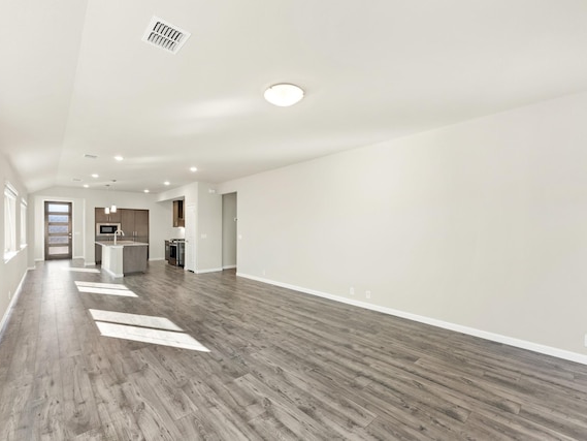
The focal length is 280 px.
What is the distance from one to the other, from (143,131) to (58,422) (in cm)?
328

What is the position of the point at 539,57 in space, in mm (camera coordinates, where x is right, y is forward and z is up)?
(1988, 2407, 1326)

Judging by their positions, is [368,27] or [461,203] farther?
[461,203]

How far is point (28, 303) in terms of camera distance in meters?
4.89

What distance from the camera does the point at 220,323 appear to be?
4.04 metres

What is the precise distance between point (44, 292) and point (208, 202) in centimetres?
427

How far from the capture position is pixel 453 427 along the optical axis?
6.77ft

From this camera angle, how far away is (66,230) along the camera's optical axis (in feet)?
35.8

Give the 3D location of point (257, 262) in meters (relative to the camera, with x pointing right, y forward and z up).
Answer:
(-0.94, 7.20, -1.07)

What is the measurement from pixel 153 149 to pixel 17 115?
2002 mm

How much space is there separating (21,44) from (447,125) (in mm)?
4389

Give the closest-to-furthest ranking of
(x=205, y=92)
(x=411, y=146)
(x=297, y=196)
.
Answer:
(x=205, y=92), (x=411, y=146), (x=297, y=196)

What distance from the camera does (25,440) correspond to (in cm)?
178

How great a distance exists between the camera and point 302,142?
4.53 metres

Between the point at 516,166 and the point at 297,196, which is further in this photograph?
the point at 297,196

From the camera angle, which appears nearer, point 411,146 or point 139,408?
point 139,408

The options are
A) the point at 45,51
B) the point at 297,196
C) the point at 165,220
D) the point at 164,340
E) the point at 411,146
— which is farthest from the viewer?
the point at 165,220

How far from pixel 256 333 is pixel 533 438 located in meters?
2.73

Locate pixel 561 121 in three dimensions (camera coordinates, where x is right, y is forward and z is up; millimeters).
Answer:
(2891, 3214, 1072)

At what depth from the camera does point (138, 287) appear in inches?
243

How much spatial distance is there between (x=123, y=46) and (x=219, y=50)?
26.7 inches

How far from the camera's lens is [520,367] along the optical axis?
117 inches

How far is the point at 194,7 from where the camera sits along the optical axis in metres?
1.68
